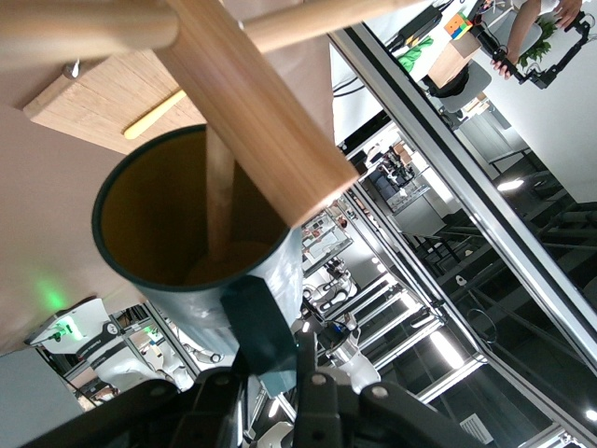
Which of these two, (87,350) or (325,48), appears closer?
(325,48)

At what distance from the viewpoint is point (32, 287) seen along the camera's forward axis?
2.500 feet

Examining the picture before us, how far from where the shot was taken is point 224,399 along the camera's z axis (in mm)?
106

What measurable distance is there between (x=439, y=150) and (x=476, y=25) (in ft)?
3.891

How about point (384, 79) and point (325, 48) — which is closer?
point (384, 79)

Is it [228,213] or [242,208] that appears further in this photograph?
[242,208]

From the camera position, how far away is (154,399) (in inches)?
4.13

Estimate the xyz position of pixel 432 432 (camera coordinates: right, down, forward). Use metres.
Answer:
(0.034, 0.053, 0.093)

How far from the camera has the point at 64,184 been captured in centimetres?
53.3

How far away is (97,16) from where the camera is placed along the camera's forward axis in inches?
2.76

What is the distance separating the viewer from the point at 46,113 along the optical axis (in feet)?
1.241

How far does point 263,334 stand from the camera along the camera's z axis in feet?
0.389

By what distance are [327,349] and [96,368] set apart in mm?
684

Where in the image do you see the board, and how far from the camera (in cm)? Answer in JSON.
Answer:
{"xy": [92, 99], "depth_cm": 40.5}

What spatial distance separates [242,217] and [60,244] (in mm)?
647

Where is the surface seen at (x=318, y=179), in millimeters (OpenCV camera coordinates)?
(4, -12, 91)

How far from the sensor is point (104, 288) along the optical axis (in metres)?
1.139

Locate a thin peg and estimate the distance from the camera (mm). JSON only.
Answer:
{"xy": [220, 187], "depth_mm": 135}

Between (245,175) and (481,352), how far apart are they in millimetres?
1762
